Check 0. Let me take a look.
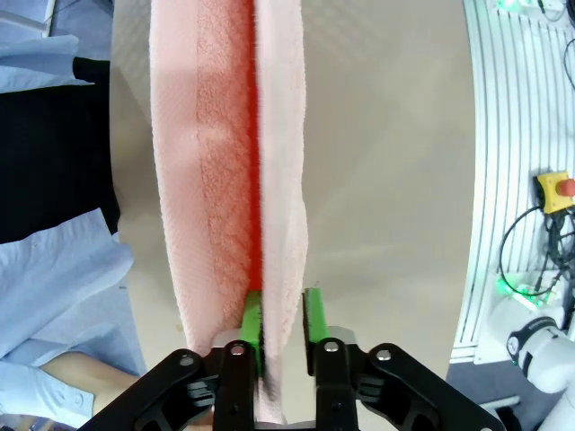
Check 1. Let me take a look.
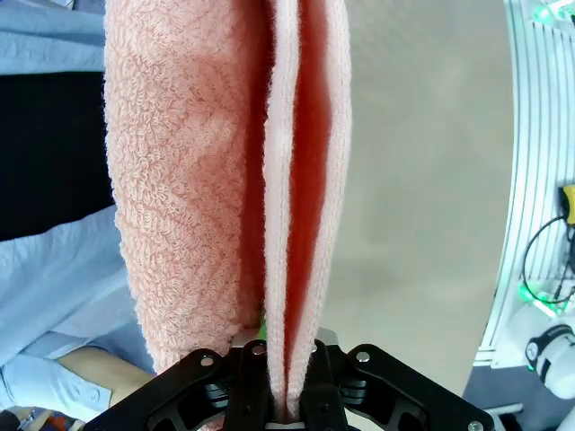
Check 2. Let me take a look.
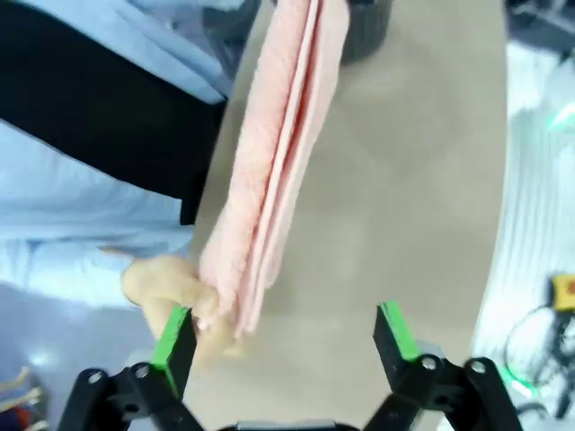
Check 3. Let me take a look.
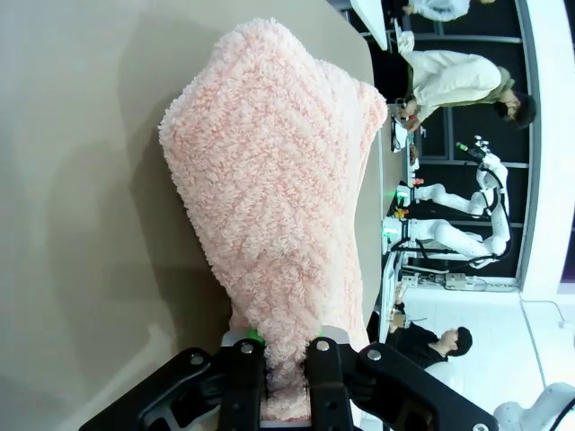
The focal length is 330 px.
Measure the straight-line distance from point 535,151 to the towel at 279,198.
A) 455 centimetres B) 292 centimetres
A)
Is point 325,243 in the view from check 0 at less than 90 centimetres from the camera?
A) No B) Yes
B)
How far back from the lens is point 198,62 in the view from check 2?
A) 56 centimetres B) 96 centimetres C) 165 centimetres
A)
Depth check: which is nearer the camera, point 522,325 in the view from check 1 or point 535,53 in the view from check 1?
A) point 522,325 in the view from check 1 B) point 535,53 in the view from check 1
B)
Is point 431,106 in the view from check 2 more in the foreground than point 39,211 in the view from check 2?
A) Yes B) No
B)
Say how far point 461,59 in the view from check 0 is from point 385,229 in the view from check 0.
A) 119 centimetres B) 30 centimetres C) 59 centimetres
B)
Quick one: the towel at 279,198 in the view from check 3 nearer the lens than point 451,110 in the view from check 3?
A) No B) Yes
B)
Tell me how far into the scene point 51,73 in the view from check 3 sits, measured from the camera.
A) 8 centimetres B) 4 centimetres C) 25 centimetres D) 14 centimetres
A)
